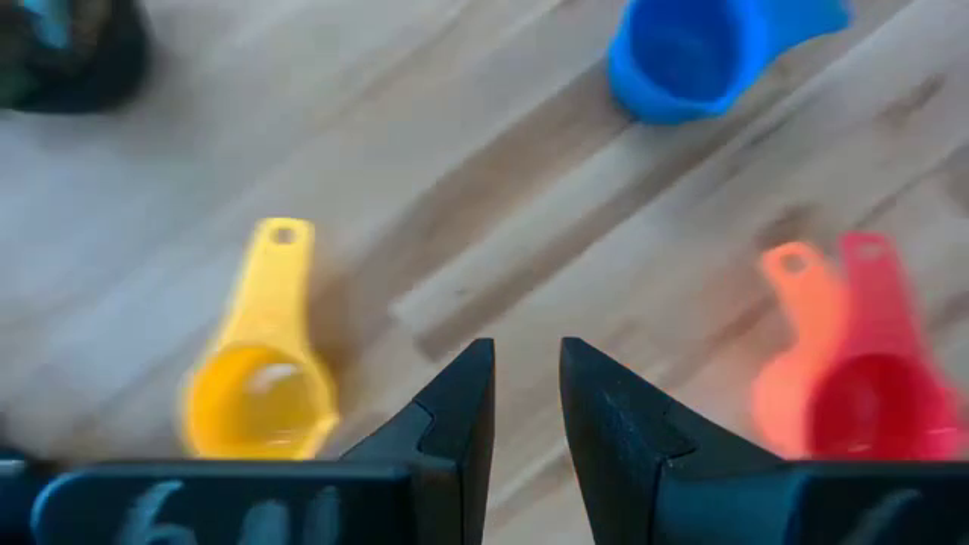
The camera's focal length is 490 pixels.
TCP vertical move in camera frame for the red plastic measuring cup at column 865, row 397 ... Down
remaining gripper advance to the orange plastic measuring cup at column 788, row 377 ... 14.1 centimeters
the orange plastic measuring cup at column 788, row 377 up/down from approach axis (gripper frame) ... Down 9.0 centimeters
